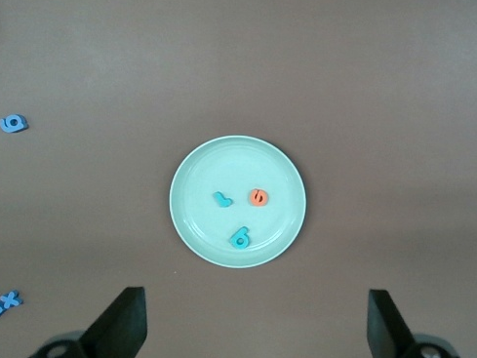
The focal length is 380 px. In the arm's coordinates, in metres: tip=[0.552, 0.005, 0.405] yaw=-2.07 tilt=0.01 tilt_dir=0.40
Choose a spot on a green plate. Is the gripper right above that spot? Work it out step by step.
Green plate: pixel (263, 164)
Where the gripper would land: (277, 171)
Error right in the picture ≈ -0.021 m
Error up in the picture ≈ 0.010 m
Picture right, in the arm's axes = (cos(yaw), sin(yaw)) = (cos(-2.07), sin(-2.07)) = (-0.479, -0.878)
Picture up, in the arm's axes = (-sin(yaw), cos(yaw)) = (0.878, -0.479)
Move = error right * picture right + error up * picture up = -0.021 * (-0.479, -0.878) + 0.010 * (0.878, -0.479) = (0.019, 0.014) m
New position = tip + move = (0.552, 0.005) + (0.019, 0.014) = (0.571, 0.019) m
Length of the move = sqrt(0.019^2 + 0.014^2) = 0.024 m
Lined up (within 0.02 m)? 0.024 >= 0.02, so no
